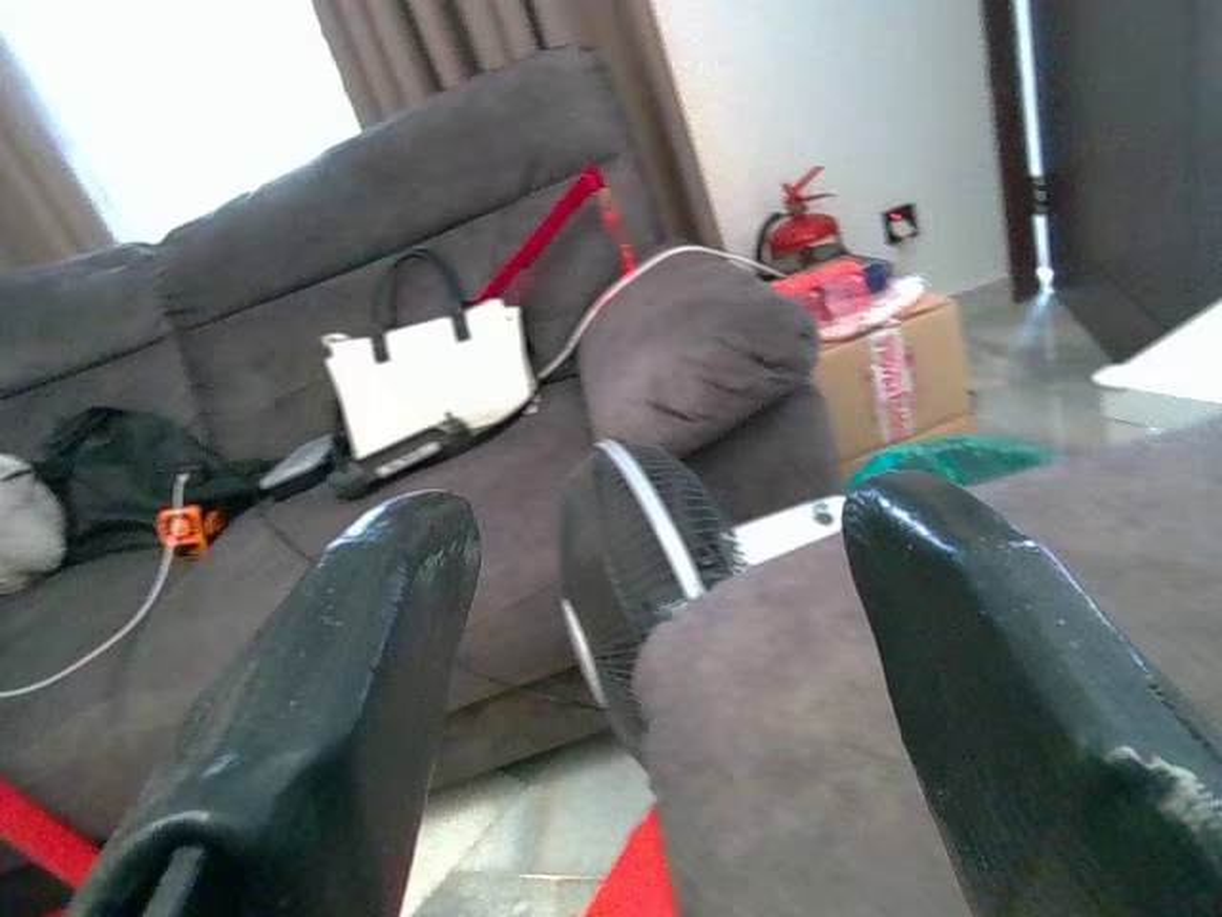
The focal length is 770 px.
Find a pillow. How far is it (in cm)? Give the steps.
Location: (694, 348)
Edges: (589, 409), (779, 296)
Apparent size = √((779 − 589)² + (409 − 296)²) = 221 px
Actual size ≈ 25.6 cm
Depth = focal length × actual size ÷ apparent size = 770 × 25.6 ÷ 221 = 89.2 cm
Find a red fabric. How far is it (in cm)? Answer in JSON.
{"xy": [634, 889], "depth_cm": 41.9}
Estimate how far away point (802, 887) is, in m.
0.30
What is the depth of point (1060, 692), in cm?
6.2
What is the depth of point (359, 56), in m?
1.44
